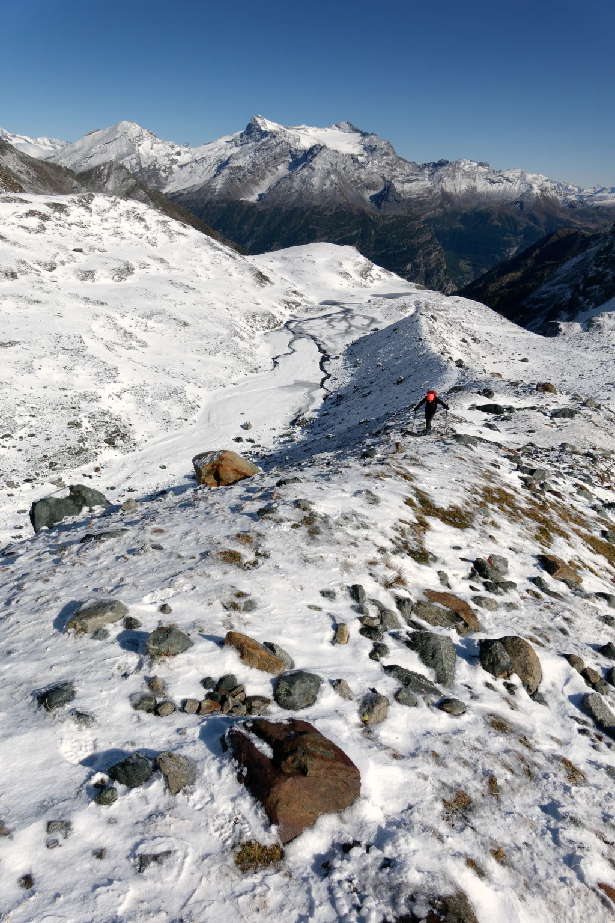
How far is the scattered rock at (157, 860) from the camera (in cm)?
459.4
